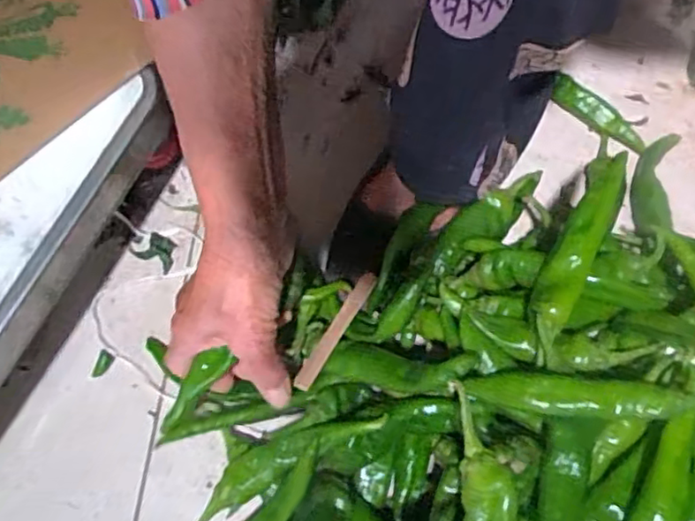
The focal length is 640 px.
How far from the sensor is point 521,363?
1.195ft

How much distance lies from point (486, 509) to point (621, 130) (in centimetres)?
36.0

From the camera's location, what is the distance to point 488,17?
0.210m

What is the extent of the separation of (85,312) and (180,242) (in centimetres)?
8.7

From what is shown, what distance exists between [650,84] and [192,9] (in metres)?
0.434

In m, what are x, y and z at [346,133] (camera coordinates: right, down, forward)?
(-0.001, -0.109, 0.551)

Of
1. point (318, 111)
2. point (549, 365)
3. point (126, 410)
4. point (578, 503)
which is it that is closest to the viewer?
point (578, 503)

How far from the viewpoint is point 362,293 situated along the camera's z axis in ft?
1.471

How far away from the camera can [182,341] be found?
0.392m

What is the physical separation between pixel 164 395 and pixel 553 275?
0.938ft

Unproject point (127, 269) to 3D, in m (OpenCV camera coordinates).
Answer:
(-0.170, 0.007, 0.505)

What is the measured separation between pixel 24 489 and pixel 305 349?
0.211 m

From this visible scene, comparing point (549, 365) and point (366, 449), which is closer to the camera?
point (549, 365)

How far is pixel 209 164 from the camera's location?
327 mm

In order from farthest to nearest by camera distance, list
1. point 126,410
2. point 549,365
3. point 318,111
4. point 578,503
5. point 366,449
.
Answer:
1. point 318,111
2. point 126,410
3. point 366,449
4. point 549,365
5. point 578,503

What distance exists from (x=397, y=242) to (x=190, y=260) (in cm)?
17.1

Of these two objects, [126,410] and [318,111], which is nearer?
[126,410]

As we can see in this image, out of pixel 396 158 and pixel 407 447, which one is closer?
pixel 407 447

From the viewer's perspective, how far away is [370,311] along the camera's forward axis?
447mm

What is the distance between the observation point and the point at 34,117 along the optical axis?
0.406 metres

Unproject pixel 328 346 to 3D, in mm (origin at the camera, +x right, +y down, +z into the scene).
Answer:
(-13, 58, 435)

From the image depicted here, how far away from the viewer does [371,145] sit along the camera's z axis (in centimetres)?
55.5

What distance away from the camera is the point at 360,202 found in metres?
0.494
